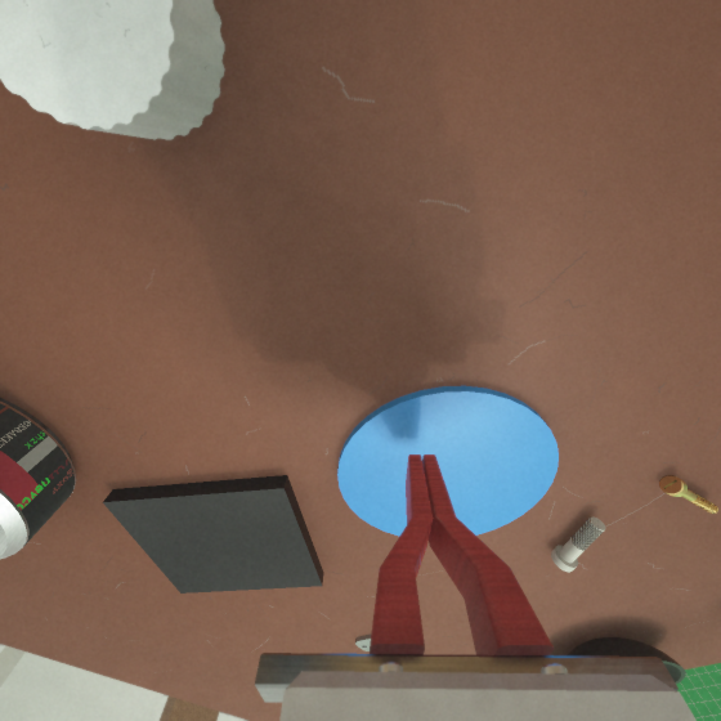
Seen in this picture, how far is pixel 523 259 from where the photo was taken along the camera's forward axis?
106 millimetres

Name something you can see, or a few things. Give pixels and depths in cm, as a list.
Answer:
- bolt [577,545]: 17.5 cm
- cap [115,62]: 6.3 cm
- tile [222,533]: 17.5 cm
- coaster [470,448]: 14.4 cm

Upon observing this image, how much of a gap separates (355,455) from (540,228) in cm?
11.4

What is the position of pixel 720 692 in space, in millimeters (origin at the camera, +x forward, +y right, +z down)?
(353, 398, 367)

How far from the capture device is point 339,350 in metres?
0.124

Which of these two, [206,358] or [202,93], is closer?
[202,93]

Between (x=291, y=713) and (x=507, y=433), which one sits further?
(x=507, y=433)

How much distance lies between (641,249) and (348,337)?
10.1cm

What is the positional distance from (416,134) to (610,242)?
0.071 meters

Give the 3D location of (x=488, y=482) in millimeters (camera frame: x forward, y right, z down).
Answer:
(156, 63, 59)

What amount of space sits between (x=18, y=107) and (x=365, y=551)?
237 mm

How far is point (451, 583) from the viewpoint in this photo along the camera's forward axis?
0.702ft

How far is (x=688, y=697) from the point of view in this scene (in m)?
0.364

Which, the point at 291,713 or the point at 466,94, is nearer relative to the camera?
the point at 291,713

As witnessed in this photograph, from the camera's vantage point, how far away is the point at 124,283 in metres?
0.112

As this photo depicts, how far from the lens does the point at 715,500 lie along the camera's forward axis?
166 millimetres

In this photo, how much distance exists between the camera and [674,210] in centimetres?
9.8

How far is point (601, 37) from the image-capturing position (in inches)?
3.09
